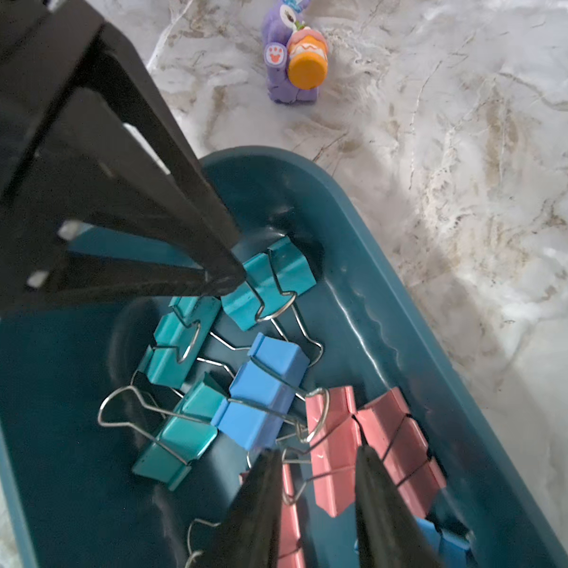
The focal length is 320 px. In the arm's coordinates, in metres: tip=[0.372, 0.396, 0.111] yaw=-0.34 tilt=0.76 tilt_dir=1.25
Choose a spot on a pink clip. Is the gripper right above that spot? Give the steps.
Pink clip: at (333, 441)
Where the gripper would land: (323, 433)
Gap right in the picture ≈ 0.004 m
Gap up in the picture ≈ -0.004 m
Picture right, in the arm's axes = (cos(yaw), sin(yaw)) = (cos(-0.34), sin(-0.34)) = (0.943, -0.333)
Picture up, in the arm's axes = (-sin(yaw), cos(yaw)) = (0.333, 0.943)
Move = gap right × picture right + gap up × picture up = 0.004 × (0.943, -0.333) + (-0.004) × (0.333, 0.943) = (0.002, -0.005) m
Goal = tip + move = (0.372, 0.396) + (0.002, -0.005) = (0.374, 0.391) m
Length of the move = √(0.002² + (-0.005)²) = 0.005 m
Lined up (within 0.02 m)? 0.005 < 0.02, so yes
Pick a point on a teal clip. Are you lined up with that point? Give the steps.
Teal clip: at (274, 275)
Where the gripper would land: (323, 433)
Gap right in the picture ≈ -0.028 m
Gap up in the picture ≈ 0.075 m
Picture right, in the arm's axes = (cos(yaw), sin(yaw)) = (cos(-0.34), sin(-0.34)) = (0.943, -0.333)
Picture up, in the arm's axes = (-sin(yaw), cos(yaw)) = (0.333, 0.943)
Move = gap right × picture right + gap up × picture up = -0.028 × (0.943, -0.333) + 0.075 × (0.333, 0.943) = (-0.001, 0.080) m
Goal = tip + move = (0.372, 0.396) + (-0.001, 0.080) = (0.371, 0.476) m
Length of the move = √((-0.001)² + 0.080²) = 0.080 m
Lined up (within 0.02 m)? 0.080 ≥ 0.02, so no
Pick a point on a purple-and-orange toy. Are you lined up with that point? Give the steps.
Purple-and-orange toy: at (293, 60)
Where the gripper would land: (323, 433)
Gap right in the picture ≈ -0.019 m
Gap up in the picture ≈ 0.197 m
Picture right, in the arm's axes = (cos(yaw), sin(yaw)) = (cos(-0.34), sin(-0.34)) = (0.943, -0.333)
Picture up, in the arm's axes = (-sin(yaw), cos(yaw)) = (0.333, 0.943)
Move = gap right × picture right + gap up × picture up = -0.019 × (0.943, -0.333) + 0.197 × (0.333, 0.943) = (0.048, 0.192) m
Goal = tip + move = (0.372, 0.396) + (0.048, 0.192) = (0.420, 0.588) m
Length of the move = √(0.048² + 0.192²) = 0.198 m
Lined up (within 0.02 m)? 0.198 ≥ 0.02, so no
